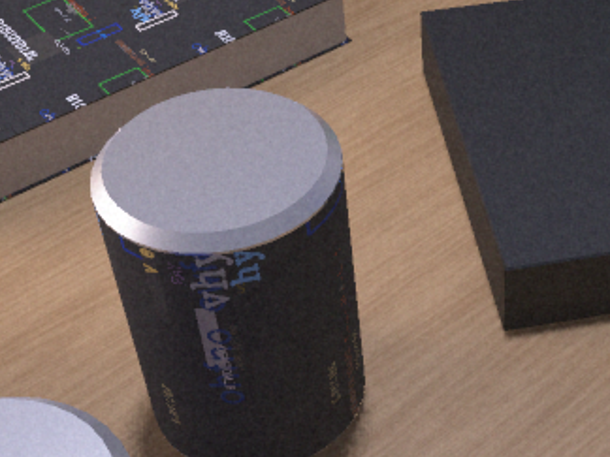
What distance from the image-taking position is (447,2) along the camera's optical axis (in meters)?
0.63

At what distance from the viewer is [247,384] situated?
396mm

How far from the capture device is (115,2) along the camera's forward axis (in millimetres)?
598

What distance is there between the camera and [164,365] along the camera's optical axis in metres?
0.40

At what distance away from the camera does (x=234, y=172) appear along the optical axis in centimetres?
37.6

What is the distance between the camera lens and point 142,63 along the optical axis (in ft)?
1.84

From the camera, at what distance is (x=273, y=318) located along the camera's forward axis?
0.38m

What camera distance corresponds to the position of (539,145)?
19.33 inches

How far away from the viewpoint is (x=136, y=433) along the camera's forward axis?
450mm

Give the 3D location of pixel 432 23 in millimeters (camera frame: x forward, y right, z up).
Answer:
(558, 56, 90)

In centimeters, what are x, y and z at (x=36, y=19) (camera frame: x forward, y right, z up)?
(59.3, -11.9, 9.3)
